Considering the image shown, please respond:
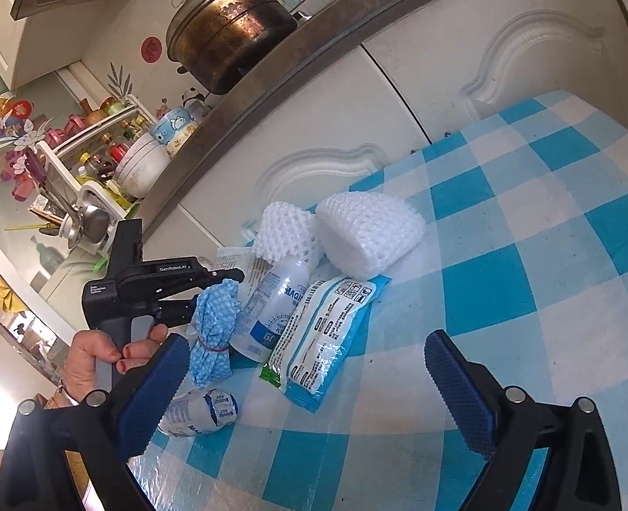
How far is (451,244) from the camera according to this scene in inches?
7.87

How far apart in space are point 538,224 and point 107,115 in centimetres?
105.5

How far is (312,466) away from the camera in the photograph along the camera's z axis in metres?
0.143

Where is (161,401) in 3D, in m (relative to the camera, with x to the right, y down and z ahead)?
(-0.051, 0.050, 0.080)

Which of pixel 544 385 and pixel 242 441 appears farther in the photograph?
pixel 242 441

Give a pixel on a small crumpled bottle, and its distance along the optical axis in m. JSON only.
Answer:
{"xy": [199, 413], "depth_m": 0.192}

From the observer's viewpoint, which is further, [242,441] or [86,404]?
[242,441]

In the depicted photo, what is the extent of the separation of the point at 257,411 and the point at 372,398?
102mm

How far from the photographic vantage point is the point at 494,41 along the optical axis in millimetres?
220

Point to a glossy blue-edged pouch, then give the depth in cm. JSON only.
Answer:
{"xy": [327, 333], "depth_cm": 19.7}

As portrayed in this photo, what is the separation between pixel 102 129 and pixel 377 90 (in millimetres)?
776

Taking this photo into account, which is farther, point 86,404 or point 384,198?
point 384,198

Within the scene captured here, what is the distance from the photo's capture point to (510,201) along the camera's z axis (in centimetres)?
18.2

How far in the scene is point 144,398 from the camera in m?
0.070

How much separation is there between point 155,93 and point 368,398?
1171mm

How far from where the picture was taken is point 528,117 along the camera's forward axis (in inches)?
8.84

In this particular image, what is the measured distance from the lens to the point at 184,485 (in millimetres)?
182

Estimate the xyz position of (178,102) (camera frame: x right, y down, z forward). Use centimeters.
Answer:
(-49.4, -56.0, 87.5)

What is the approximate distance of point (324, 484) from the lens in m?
0.129
